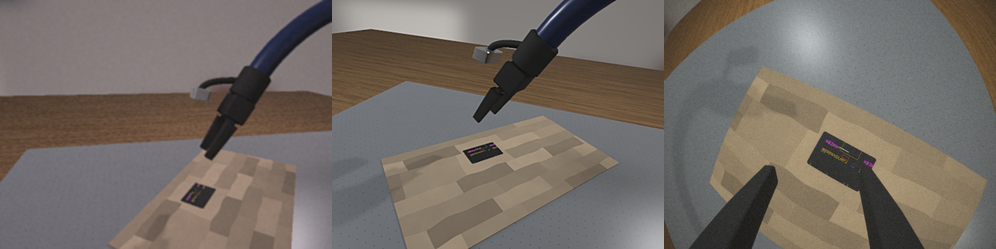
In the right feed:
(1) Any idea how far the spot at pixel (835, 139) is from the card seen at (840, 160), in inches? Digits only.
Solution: 1.2
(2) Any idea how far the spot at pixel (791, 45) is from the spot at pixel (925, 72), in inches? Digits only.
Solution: 10.0
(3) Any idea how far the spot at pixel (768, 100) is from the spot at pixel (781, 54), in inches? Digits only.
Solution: 3.8
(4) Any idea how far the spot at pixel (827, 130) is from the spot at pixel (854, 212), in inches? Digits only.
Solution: 5.1
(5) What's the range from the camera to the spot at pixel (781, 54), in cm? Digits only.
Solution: 26.0
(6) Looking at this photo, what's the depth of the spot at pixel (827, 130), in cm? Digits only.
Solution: 21.9
